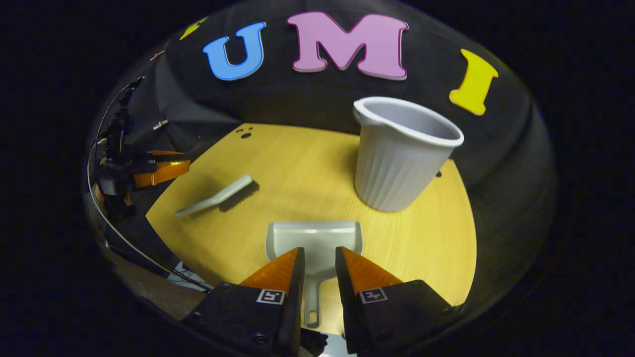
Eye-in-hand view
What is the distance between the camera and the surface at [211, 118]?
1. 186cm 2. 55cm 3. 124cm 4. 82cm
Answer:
2
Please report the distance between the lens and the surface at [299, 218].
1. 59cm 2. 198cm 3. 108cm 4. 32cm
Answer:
4
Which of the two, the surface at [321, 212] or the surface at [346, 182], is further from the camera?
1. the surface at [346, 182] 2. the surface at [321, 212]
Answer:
1
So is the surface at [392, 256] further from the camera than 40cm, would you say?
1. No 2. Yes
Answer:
1
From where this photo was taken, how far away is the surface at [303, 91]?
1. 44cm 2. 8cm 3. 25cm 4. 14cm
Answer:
1
